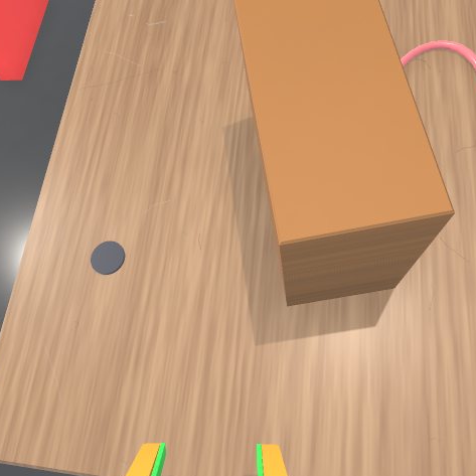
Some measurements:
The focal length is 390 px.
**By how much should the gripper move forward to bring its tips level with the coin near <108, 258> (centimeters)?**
It's 11 cm.

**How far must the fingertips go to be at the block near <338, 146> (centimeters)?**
I'd put it at 12 cm.

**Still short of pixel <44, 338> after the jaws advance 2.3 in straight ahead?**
Yes.

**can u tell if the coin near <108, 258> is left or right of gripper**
Left.

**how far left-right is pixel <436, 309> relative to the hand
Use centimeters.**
Probably 11 cm to the right.

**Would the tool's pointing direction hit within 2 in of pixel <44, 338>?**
No.

